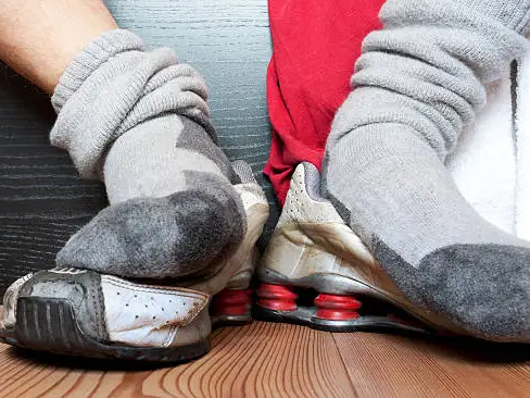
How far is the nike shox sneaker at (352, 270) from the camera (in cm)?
70.4
